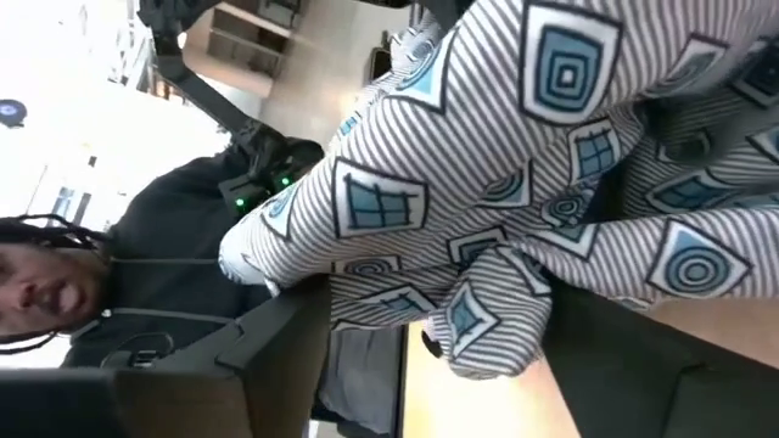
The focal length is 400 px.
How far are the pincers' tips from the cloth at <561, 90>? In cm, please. Approximately 6.2 cm.
